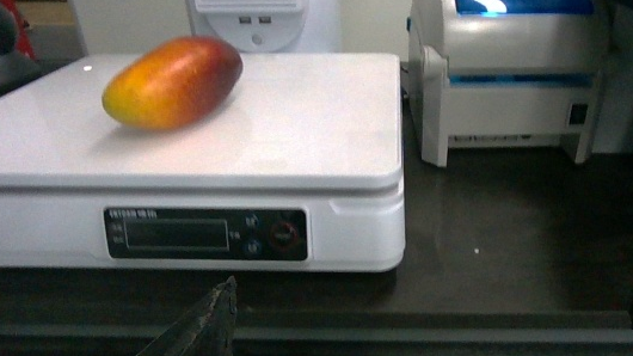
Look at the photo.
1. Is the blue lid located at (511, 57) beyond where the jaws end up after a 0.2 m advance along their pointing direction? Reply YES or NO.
YES
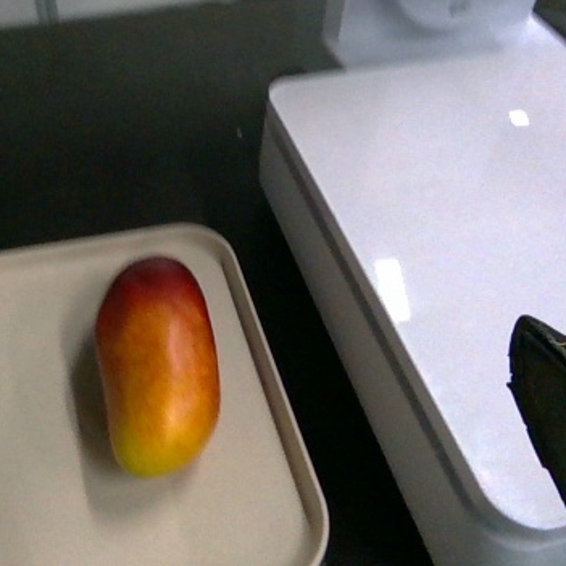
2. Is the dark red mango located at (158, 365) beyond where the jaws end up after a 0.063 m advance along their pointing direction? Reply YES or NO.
YES
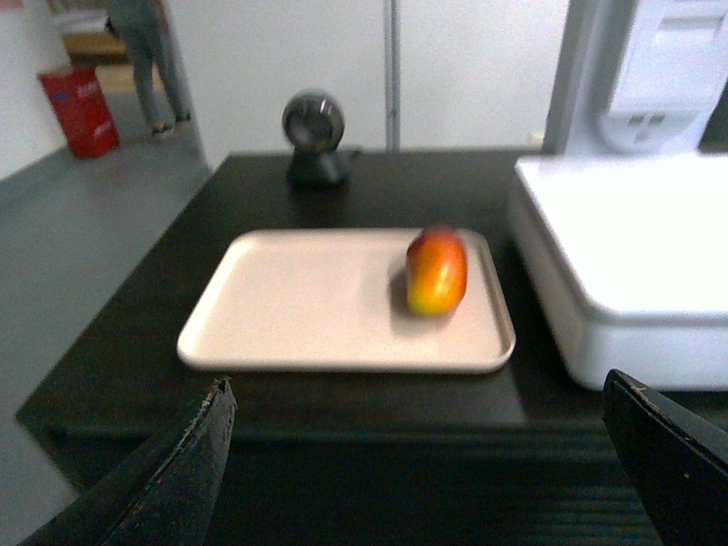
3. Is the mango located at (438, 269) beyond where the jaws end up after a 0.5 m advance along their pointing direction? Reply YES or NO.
NO
